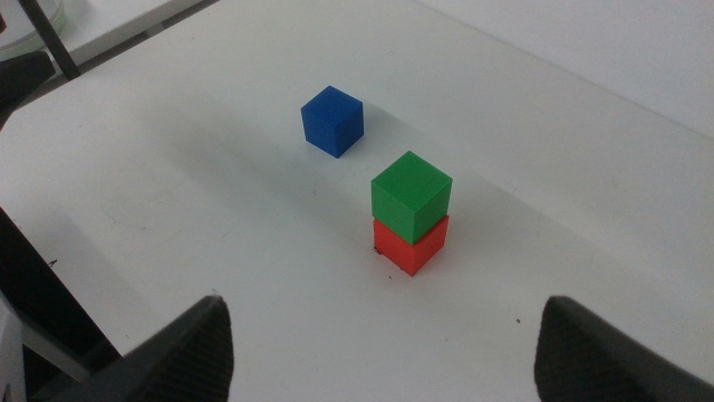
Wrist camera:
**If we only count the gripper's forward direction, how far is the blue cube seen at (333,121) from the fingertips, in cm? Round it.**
44 centimetres

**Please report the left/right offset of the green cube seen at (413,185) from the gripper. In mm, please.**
Right: 41 millimetres

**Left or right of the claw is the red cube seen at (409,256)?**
Right

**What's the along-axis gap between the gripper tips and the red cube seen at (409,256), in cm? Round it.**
32 centimetres

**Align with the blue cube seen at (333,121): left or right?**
Left

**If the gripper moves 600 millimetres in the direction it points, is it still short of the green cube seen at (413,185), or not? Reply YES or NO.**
NO

